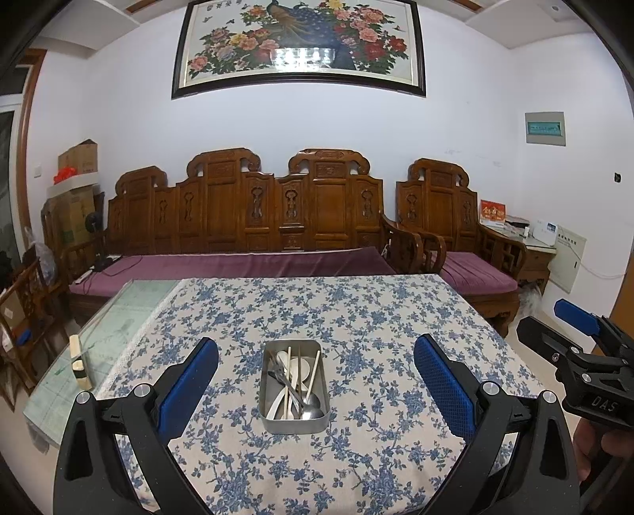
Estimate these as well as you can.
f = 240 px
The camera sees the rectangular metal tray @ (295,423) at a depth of 34.2 centimeters.
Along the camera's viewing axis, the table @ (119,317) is 61.9 centimeters out.
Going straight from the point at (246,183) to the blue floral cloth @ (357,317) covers 118.0 centimeters.
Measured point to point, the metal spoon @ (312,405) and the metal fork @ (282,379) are 8.0 centimeters apart.
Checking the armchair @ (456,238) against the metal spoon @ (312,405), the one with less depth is the metal spoon.
